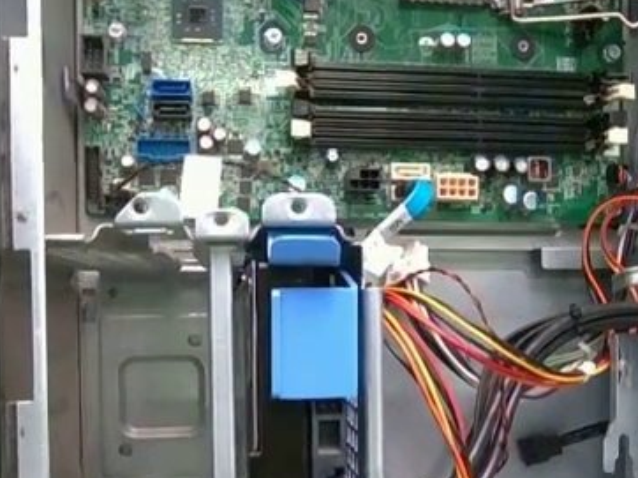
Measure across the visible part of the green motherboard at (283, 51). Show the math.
Physical size ≈ 24.0 cm
Opposite edges: (81, 51), (621, 51)
Size in pixels = 621 − 81 = 540 px
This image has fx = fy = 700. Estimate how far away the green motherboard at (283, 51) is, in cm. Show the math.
Depth = focal length × physical size ÷ size in pixels = 700 × 24.0 ÷ 540 = 31.1 cm
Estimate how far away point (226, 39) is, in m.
0.298
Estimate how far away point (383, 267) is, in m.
0.254
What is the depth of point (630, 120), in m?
0.330
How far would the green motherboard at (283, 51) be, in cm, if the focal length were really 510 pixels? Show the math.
Depth = focal length × physical size ÷ size in pixels = 510 × 24.0 ÷ 540 = 22.7 cm
